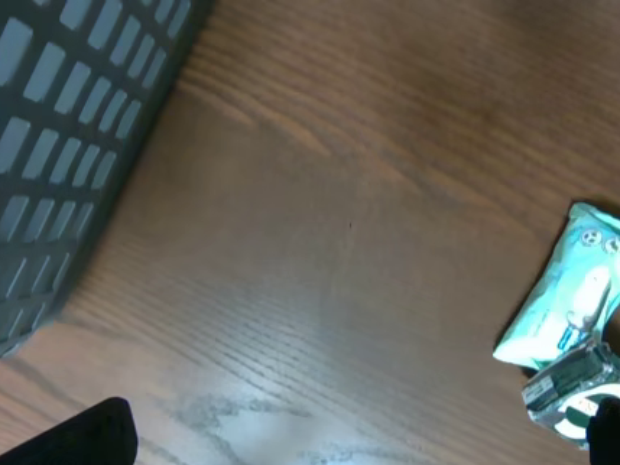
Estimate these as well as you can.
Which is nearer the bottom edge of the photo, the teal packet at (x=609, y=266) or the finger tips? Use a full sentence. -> The finger tips are closer to the bottom edge than the teal packet at (x=609, y=266).
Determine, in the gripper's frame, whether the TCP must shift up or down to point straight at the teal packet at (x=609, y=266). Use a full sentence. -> To aim directly at the teal packet at (x=609, y=266), the end effector must shift, in its own frame, down.
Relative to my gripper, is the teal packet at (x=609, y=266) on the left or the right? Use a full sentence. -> Measured against the claw, the teal packet at (x=609, y=266) lies right.
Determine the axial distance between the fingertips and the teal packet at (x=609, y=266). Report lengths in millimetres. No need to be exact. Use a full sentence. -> The teal packet at (x=609, y=266) lies ahead of the gripper tips, along the gripper axis, by 207 mm.
